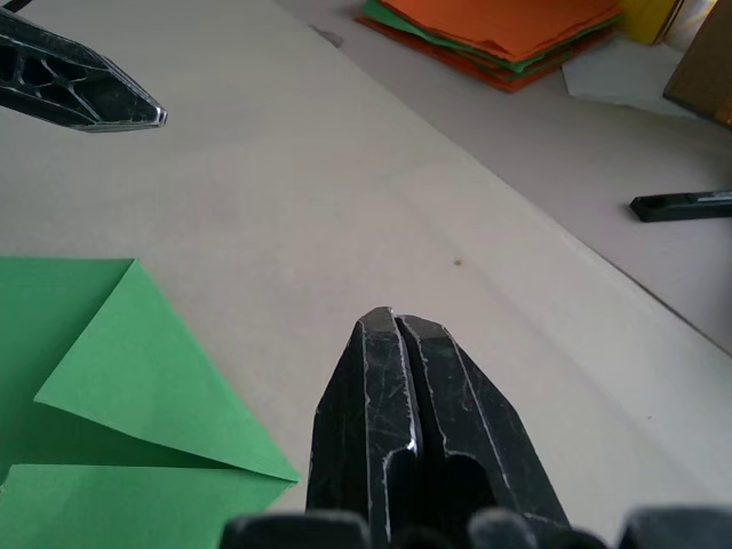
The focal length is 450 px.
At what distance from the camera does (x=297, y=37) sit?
0.352 metres

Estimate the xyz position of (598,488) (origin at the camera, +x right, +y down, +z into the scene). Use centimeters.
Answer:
(7.5, 7.1, 14.3)

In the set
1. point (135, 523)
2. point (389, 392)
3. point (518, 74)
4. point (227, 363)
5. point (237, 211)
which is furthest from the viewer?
point (518, 74)

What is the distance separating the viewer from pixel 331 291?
0.189 meters

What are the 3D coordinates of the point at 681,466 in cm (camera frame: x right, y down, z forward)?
(10.6, 6.6, 14.8)

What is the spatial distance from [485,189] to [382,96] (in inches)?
4.18

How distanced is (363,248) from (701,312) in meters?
0.146

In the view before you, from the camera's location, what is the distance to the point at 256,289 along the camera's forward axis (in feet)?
0.614

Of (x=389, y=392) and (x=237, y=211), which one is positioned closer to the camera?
(x=389, y=392)

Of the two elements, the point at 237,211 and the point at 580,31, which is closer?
the point at 237,211

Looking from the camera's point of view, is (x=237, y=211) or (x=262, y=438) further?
(x=237, y=211)

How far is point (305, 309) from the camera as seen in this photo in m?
0.183

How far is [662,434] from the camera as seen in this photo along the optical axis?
0.155 meters

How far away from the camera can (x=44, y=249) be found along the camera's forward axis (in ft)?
0.627

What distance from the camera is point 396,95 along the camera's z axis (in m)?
0.294

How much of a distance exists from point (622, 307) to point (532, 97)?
0.173 metres

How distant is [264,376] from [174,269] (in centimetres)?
6.7

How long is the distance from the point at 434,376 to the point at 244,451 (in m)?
0.096

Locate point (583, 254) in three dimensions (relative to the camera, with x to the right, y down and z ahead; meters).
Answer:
(0.104, -0.008, 0.213)

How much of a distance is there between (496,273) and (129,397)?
0.502 ft

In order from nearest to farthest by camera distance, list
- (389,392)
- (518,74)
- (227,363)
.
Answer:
(389,392), (227,363), (518,74)

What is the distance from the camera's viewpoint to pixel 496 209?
0.231 m

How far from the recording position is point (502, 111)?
28.7cm
